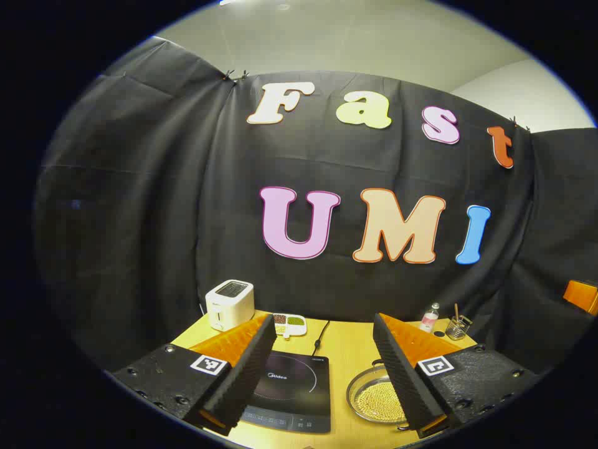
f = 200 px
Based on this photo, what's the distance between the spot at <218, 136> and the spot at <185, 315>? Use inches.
37.3
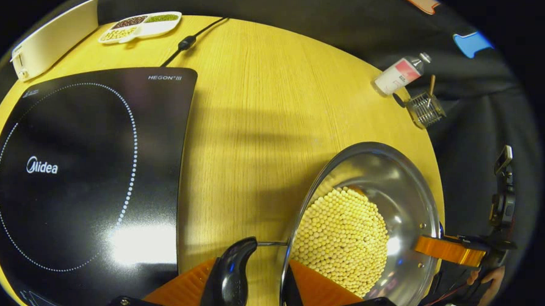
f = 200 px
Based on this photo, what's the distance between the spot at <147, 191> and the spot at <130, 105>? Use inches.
3.5
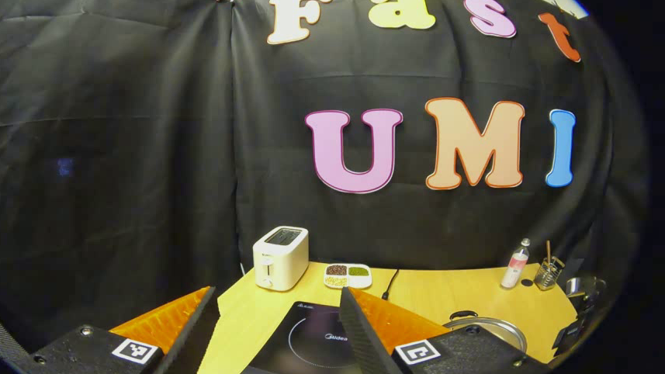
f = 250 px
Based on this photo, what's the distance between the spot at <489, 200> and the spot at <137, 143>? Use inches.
41.0
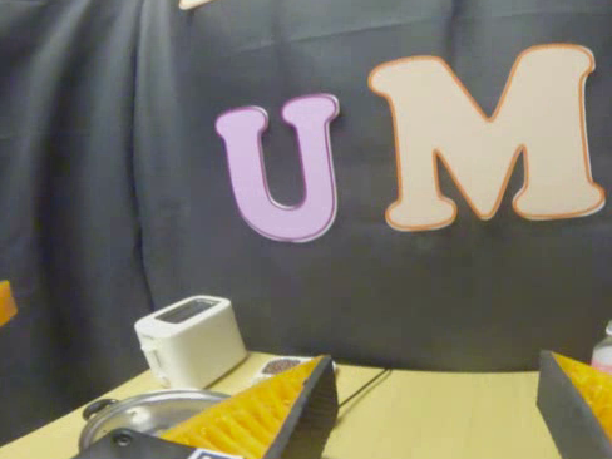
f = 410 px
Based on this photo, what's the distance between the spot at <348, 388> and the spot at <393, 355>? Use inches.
4.7
